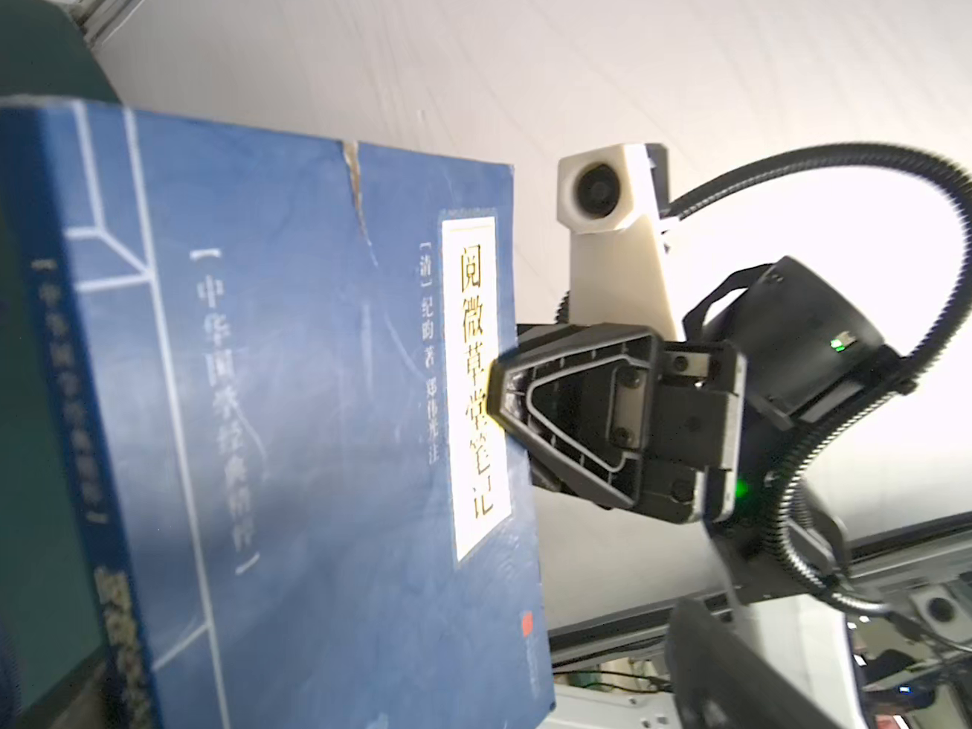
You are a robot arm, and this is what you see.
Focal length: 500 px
To hold on to the blue book with a single half-width crop, which side should I cut away, right or left?
Right
Which way, left or right, is the correct direction to pan the camera to centre the blue book?
Left
